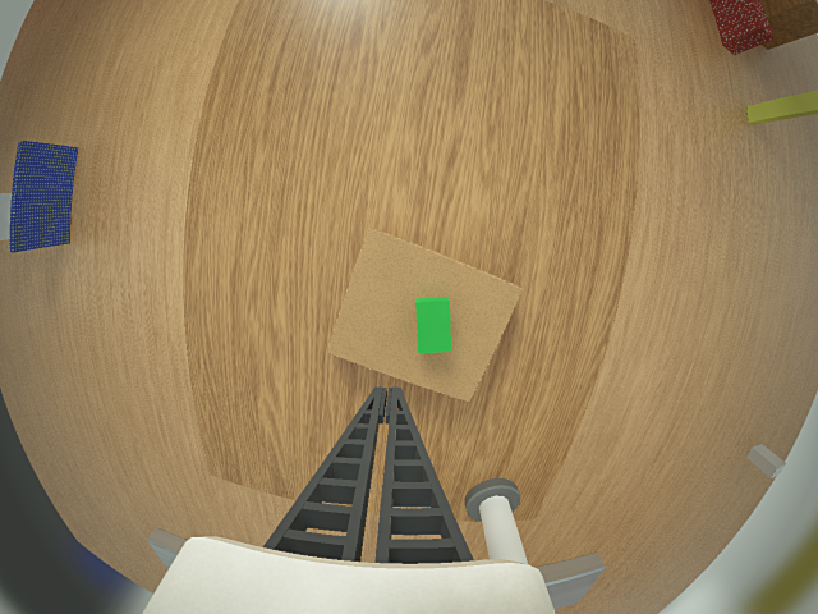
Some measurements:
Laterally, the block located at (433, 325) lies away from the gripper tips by 0.037 m to the right.
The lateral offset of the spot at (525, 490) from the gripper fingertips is 0.203 m to the right.
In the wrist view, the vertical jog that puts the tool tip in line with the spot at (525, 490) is 0.311 m down.
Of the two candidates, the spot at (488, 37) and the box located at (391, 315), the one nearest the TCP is the box located at (391, 315).
